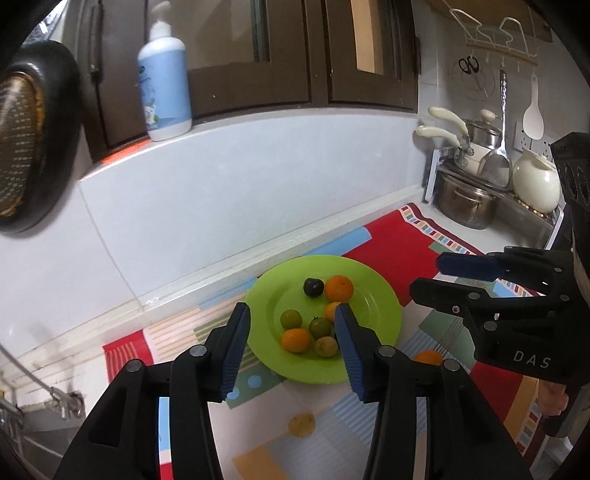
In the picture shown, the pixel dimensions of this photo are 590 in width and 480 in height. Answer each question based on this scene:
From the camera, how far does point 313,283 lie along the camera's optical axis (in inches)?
12.78

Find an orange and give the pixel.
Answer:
[427, 357]

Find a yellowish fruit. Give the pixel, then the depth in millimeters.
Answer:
(301, 424), 176 millimeters

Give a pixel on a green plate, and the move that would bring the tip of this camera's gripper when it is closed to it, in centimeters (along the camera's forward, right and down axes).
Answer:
(380,317), offset (15.5, 12.1, 5.7)

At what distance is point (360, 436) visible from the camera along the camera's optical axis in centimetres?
17.3

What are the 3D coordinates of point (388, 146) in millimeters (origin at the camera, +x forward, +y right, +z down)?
(408, 201, -218)

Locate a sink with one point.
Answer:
(29, 443)

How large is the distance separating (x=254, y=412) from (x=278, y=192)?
29.4 cm

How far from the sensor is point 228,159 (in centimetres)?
25.9

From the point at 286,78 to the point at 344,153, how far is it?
0.541 feet

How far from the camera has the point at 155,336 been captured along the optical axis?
27.2 centimetres

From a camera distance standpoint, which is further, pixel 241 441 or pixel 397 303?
pixel 397 303

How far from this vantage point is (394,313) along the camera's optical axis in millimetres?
281

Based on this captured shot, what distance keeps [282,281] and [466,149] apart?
555mm

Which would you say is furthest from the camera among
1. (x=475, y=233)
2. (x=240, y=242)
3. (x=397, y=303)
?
(x=475, y=233)

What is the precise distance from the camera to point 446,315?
0.924ft

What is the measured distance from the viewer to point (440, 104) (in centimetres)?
43.8

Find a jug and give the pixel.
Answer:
[534,181]

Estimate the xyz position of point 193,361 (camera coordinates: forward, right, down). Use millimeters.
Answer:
(69, -36, 40)

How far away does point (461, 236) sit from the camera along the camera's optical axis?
0.440 m

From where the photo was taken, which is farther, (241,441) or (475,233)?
(475,233)

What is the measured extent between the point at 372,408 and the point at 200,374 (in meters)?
0.223
